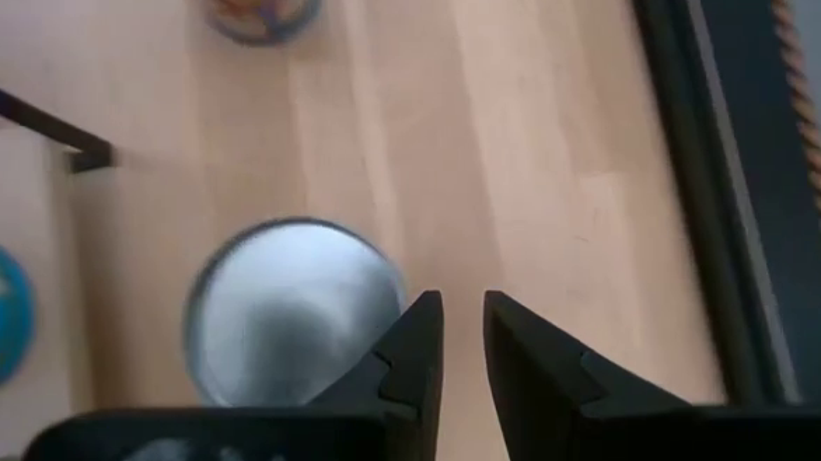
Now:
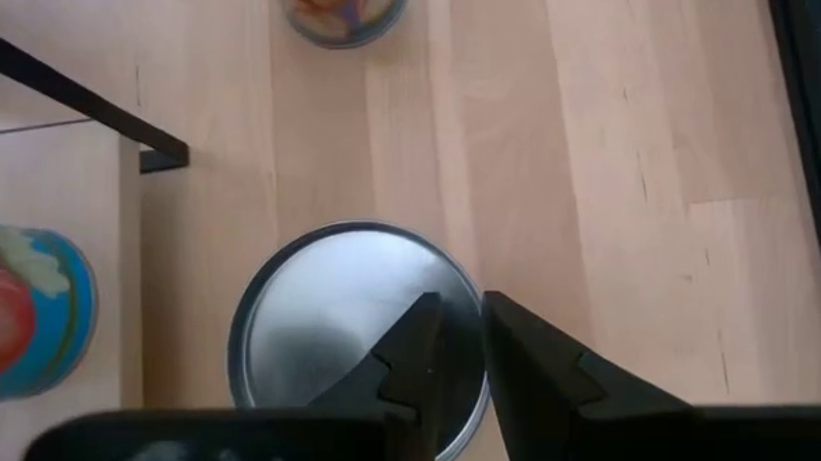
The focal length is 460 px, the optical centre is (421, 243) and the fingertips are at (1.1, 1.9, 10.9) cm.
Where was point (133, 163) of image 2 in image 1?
[60, 167]
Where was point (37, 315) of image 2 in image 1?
out of view
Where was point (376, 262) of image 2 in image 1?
[312, 254]
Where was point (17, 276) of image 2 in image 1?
out of view
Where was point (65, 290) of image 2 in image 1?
[3, 294]
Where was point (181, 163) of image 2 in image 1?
[106, 163]
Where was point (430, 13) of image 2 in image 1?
[346, 10]
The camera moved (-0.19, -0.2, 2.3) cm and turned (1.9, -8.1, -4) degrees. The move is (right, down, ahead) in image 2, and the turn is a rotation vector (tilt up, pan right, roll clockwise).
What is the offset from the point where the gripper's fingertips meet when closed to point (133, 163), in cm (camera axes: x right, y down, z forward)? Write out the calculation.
In image 1: (60, 167)
Lens distortion: small, but there's too little parallax to triangulate reliably
Depth ≈ 19.2 cm
Right of the camera = (x - centre x) · depth / focal length = (133 - 421) · 19.2 / 460 = -12.0 cm
Down from the camera = (y - centre y) · depth / focal length = (163 - 243) · 19.2 / 460 = -3.3 cm
Offset = (right, down, depth) - fingertips = (-12.0, -3.3, 19.2) - (1.1, 1.9, 10.9) = (-13.1, -5.2, 8.3) cm
If I closed now, would that point be between the fingertips? no
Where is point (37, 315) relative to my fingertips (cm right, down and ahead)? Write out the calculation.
In image 1: out of view, so can't triangulate
Depth ≈ 15.3 cm
Right of the camera ≈ -13.0 cm
Down from the camera ≈ 2.5 cm
Offset = (right, down, depth) - fingertips = (-13.0, 2.5, 15.3) - (1.1, 1.9, 10.9) = (-14.1, 0.6, 4.4) cm
If I closed now, would that point be between the fingertips? no
